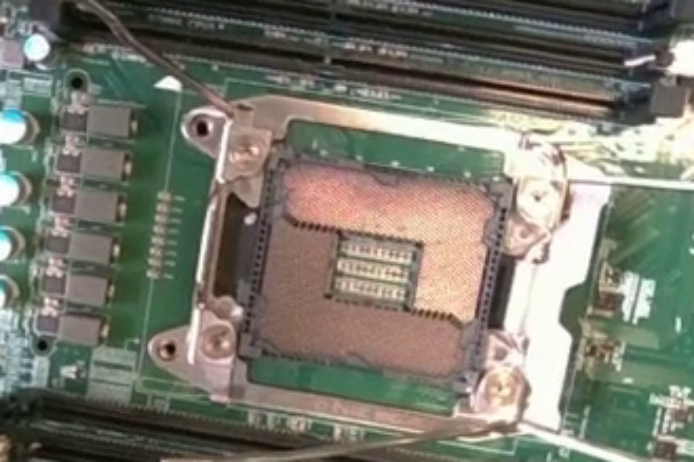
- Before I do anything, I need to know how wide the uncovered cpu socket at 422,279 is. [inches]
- 3.4 inches or so.
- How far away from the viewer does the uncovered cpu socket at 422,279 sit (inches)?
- Roughly 8.0 inches.
